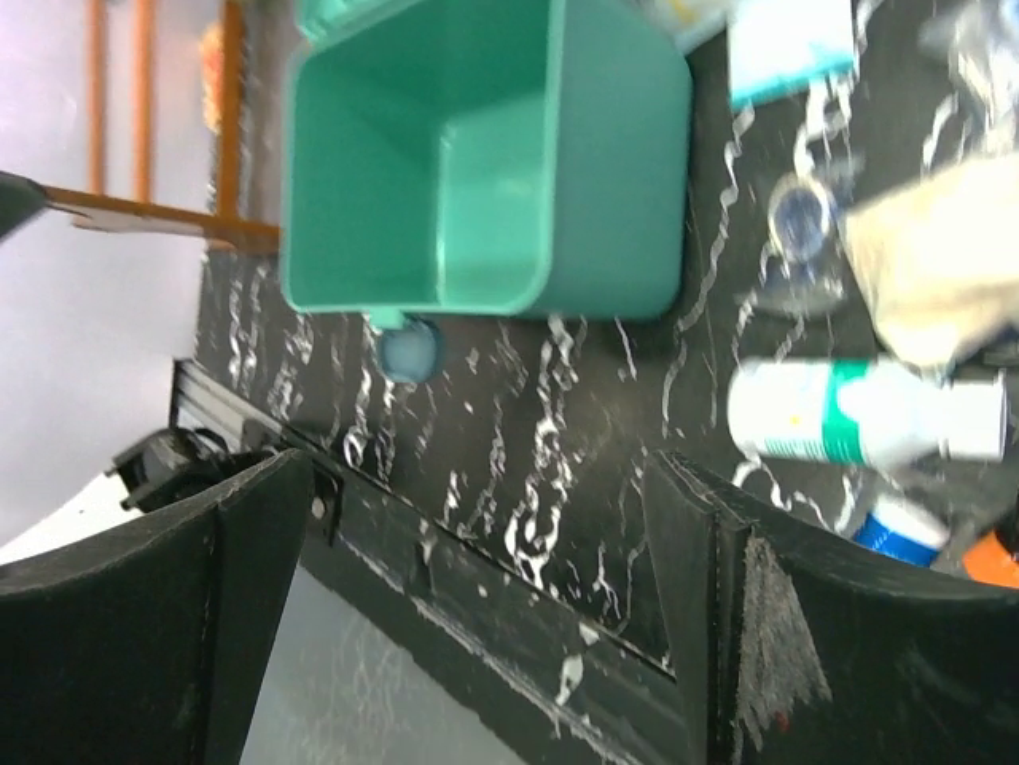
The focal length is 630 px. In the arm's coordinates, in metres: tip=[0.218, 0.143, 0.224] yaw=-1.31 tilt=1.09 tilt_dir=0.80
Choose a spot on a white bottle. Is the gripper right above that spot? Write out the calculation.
White bottle: at (868, 413)
Spot straight below the gripper: (759, 422)
Gap right in the picture: about 0.043 m
Gap up in the picture: about 0.005 m
Picture right, in the arm's axes = (cos(yaw), sin(yaw)) = (cos(-1.31), sin(-1.31)) = (0.258, -0.966)
Picture up, in the arm's axes = (-sin(yaw), cos(yaw)) = (0.966, 0.258)
Move = gap right * picture right + gap up * picture up = 0.043 * (0.258, -0.966) + 0.005 * (0.966, 0.258) = (0.016, -0.040) m
New position = tip + move = (0.218, 0.143) + (0.016, -0.040) = (0.234, 0.103) m
Length of the move = sqrt(0.016^2 + (-0.040)^2) = 0.043 m
Lined up (within 0.02 m)? 0.043 >= 0.02, so no
